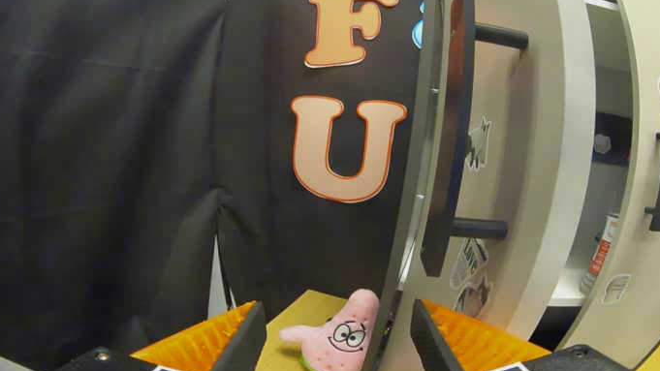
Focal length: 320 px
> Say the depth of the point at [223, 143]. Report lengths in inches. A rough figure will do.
32 in.
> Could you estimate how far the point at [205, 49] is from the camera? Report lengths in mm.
Maybe 764 mm.
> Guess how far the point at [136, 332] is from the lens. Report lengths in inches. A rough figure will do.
Roughly 23 in.
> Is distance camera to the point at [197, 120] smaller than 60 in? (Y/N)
Y
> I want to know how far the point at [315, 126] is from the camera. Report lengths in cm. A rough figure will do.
Roughly 76 cm from the viewpoint.
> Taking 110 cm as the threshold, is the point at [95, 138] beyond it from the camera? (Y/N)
N
